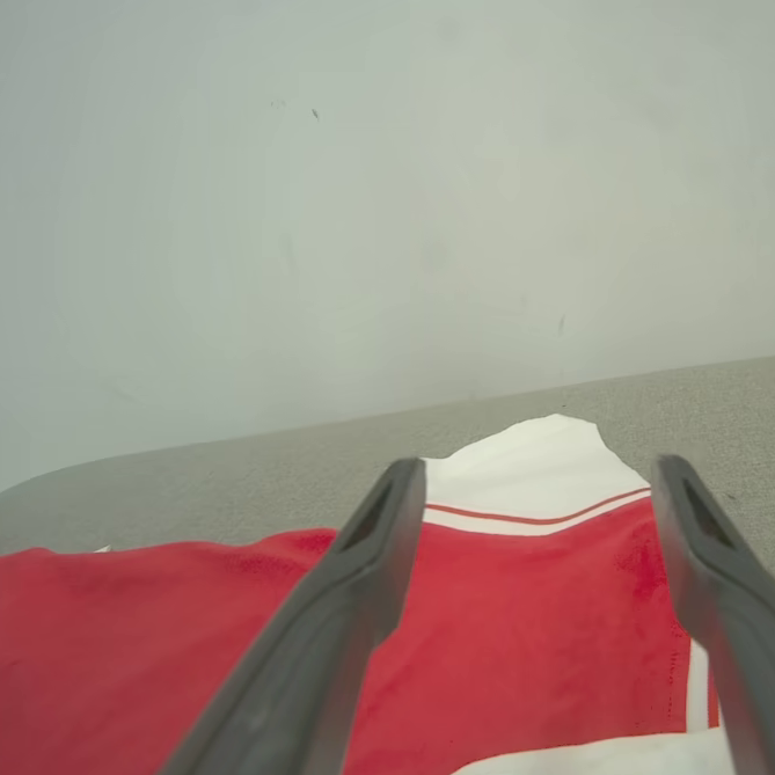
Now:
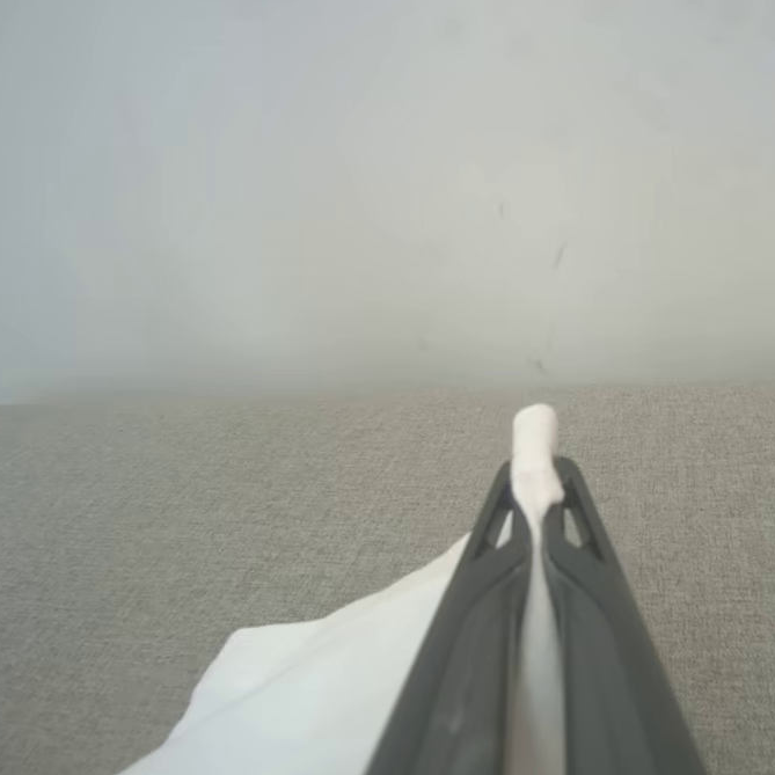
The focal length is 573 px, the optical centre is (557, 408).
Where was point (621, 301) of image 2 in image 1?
[682, 318]
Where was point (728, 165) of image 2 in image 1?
[732, 223]
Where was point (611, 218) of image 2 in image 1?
[668, 266]
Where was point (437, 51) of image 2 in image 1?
[561, 191]
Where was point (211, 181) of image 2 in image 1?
[432, 282]
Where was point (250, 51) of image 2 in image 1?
[461, 207]
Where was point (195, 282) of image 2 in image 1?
[416, 347]
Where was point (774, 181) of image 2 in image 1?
[761, 227]
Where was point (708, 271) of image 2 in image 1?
[734, 289]
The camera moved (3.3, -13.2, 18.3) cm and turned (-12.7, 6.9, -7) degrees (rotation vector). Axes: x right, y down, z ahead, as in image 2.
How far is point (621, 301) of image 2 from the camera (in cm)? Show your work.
Same point in image 1: (682, 318)
Lens distortion: small
Without the rotation = (682, 318) rotated by (12.7, -6.9, 7) degrees = (635, 197)
Parallax in y = 197 - 301 = -104 px
Pixels from centre = 197 - 408 = -211 px
Depth = (focal length × move down - pixels from centre × move ahead) / parallax = (573 × (-13.2) - (-211) × 18.3) / (-104) = (-7563.6 - (-3861.3)) / (-104) = -3702.3 / (-104) = 35.6 cm
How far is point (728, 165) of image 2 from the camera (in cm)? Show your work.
Same point in image 1: (732, 223)
Lens distortion: small
Without the rotation = (732, 223) rotated by (12.7, -6.9, 7) degrees = (702, 100)
Parallax in y = 100 - 165 = -65 px
Pixels from centre = 100 - 408 = -308 px
Depth = (focal length × move down - pixels from centre × move ahead) / parallax = (573 × (-13.2) - (-308) × 18.3) / (-65) = (-7563.6 - (-5636.4)) / (-65) = -1927.2 / (-65) = 29.6 cm
